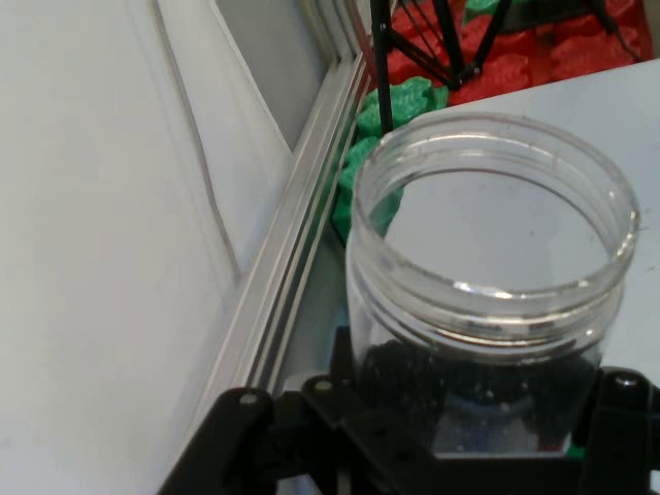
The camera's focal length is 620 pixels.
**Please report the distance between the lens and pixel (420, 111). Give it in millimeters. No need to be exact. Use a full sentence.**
From the viewpoint of this photo, pixel (420, 111) is 963 mm away.

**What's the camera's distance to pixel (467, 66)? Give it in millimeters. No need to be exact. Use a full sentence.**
In this image, the depth of pixel (467, 66) is roughly 950 mm.

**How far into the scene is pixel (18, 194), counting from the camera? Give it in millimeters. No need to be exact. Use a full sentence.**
The range from the camera to pixel (18, 194) is 523 mm.

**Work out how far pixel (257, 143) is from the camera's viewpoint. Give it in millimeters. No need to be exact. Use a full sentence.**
Pixel (257, 143) is at a depth of 880 mm.

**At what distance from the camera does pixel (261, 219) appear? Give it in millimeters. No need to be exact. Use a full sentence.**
From the viewpoint of this photo, pixel (261, 219) is 848 mm away.

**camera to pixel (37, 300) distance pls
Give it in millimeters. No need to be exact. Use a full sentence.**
From the viewpoint of this photo, pixel (37, 300) is 524 mm away.

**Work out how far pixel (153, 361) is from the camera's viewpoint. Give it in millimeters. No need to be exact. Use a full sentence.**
Pixel (153, 361) has a depth from the camera of 633 mm.

